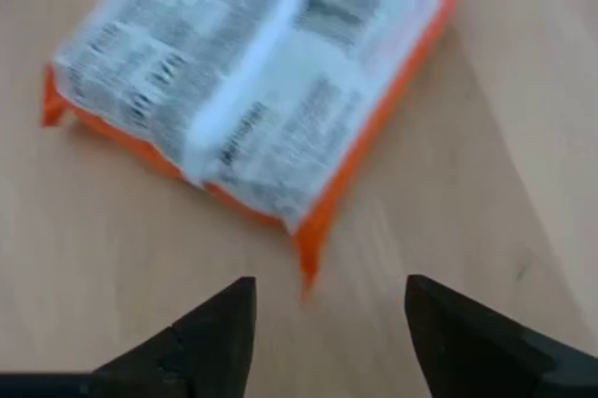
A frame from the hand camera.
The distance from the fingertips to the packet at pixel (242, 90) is 60 millimeters.
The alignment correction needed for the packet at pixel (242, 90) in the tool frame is 24 millimeters left and 51 millimeters up.
